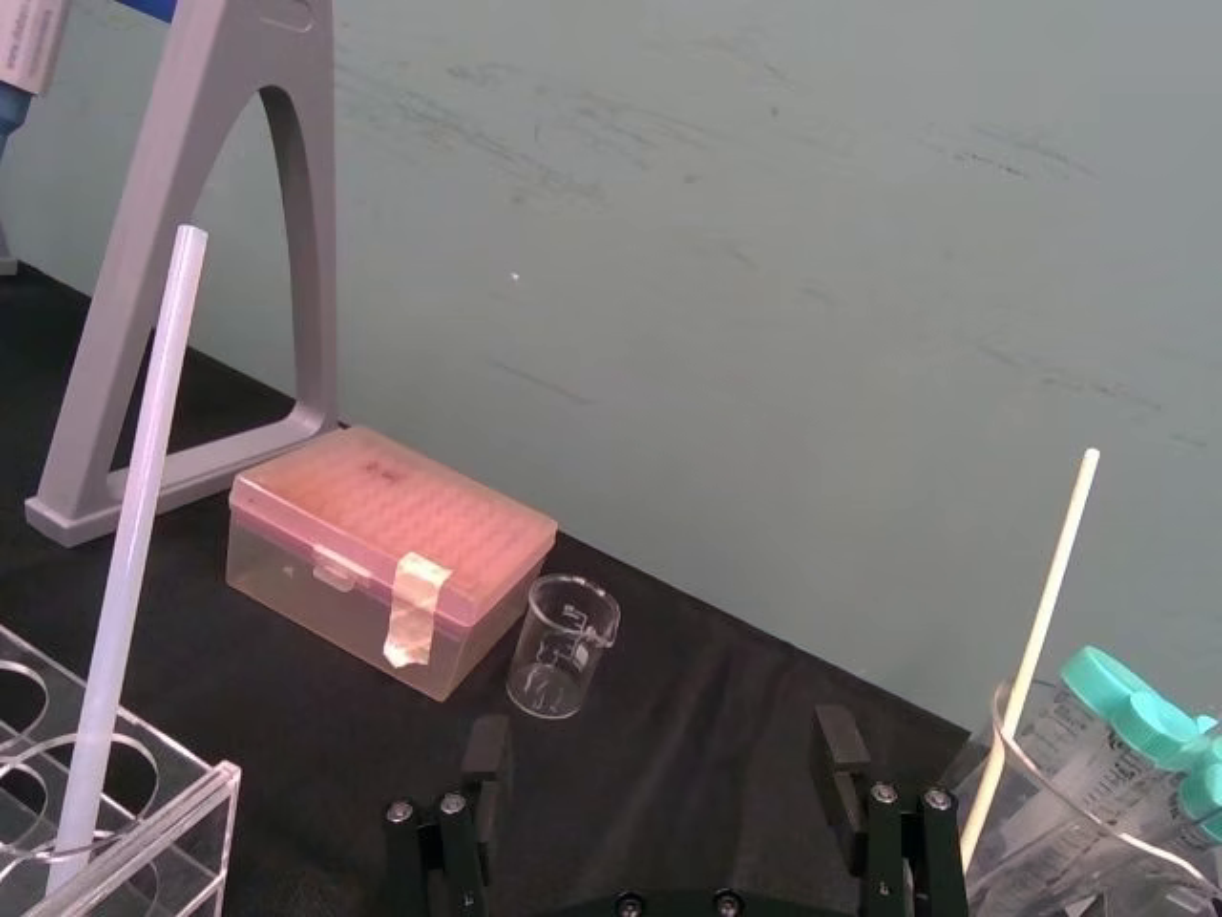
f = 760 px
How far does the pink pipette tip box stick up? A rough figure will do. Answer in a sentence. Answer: It stands 5 cm high.
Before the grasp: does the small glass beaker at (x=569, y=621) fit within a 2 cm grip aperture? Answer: No
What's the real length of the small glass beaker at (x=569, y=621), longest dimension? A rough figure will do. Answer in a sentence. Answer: I'd say 6 cm.
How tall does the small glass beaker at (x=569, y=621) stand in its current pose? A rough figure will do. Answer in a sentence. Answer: Its top is 5 cm up.
